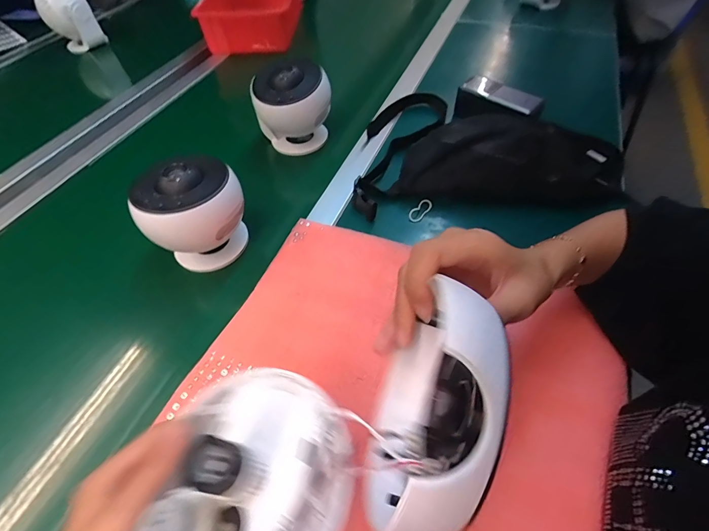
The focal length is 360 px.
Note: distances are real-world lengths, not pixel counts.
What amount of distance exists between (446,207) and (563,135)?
16.6 centimetres

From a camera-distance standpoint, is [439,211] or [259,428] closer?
[259,428]

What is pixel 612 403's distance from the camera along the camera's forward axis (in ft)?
1.04

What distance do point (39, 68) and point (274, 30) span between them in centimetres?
95.8

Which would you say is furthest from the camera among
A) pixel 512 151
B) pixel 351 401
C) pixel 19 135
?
pixel 19 135

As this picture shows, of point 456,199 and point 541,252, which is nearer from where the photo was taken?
point 541,252

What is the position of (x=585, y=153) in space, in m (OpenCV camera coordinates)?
(0.300, -0.146, 0.465)

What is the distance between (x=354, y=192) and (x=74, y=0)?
0.88 metres

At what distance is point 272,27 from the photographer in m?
0.80

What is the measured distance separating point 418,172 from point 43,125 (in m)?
1.51

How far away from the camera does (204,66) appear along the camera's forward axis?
819 mm

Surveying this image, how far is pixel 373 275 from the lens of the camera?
41.2cm

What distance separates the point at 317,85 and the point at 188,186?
0.25 meters

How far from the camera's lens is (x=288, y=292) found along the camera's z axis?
0.40 metres

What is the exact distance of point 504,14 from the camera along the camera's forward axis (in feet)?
3.64

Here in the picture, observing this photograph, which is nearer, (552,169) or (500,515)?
(500,515)

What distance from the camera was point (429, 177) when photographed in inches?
18.80

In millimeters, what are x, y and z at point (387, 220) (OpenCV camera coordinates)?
(44, -60, 473)

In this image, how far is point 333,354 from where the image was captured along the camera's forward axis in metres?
0.35

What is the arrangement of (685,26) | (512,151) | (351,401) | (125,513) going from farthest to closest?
(685,26) → (512,151) → (351,401) → (125,513)

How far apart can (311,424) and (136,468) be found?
10.0 centimetres

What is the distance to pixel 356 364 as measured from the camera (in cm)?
34.6

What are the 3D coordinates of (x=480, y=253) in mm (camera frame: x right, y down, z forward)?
(72, -7, 205)
